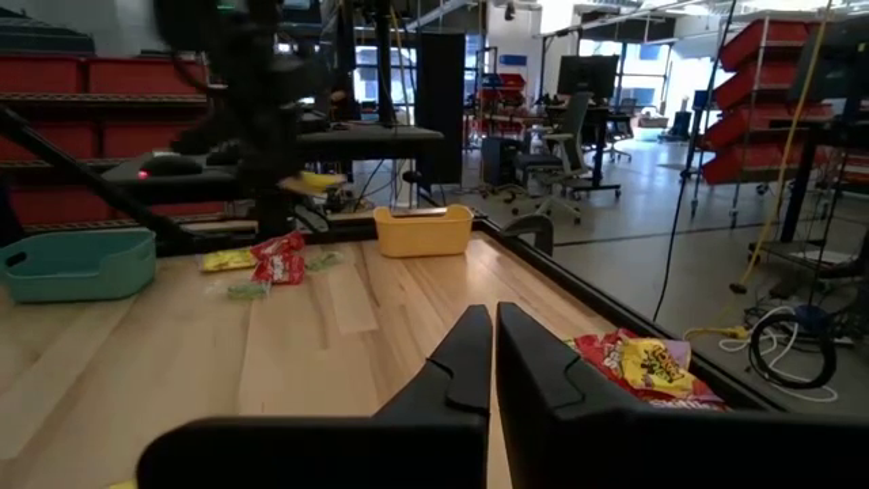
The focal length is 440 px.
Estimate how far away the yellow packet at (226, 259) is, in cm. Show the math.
True size ≈ 7.4 cm
Edges: (202, 262), (255, 257)
Size in the image = √((255 − 202)² + (262 − 257)²) = 53 px
Distance = focal length × true size / size in the image = 440 × 7.4 / 53 = 61.4 cm
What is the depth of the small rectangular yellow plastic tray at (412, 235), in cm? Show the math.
True size ≈ 14.0 cm
Edges: (378, 232), (470, 230)
Size in the image = √((470 − 378)² + (232 − 230)²) = 92 px
Distance = focal length × true size / size in the image = 440 × 14.0 / 92 = 67.0 cm
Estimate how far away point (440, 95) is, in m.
3.535
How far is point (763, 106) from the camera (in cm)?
346.2
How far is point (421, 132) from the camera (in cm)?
115.3
